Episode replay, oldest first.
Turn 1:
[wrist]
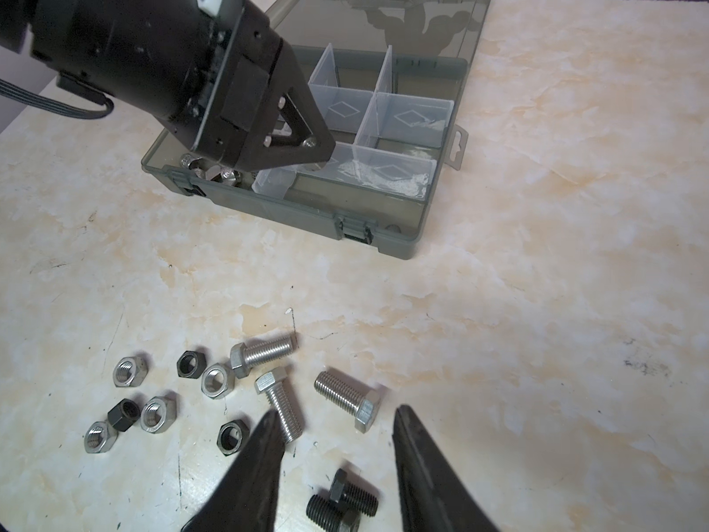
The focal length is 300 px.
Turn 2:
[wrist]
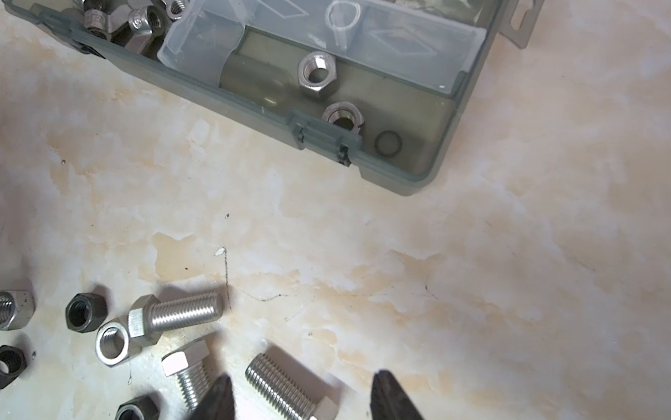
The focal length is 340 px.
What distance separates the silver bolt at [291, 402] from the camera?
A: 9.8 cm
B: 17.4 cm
B
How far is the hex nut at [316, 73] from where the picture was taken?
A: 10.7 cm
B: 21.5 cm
B
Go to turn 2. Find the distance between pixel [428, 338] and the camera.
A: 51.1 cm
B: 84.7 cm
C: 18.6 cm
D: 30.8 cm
C
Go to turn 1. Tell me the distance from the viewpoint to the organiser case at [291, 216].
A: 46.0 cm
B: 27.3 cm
B
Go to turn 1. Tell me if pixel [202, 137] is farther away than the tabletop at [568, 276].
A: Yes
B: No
B
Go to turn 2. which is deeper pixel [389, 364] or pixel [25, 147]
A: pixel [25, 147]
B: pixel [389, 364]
A
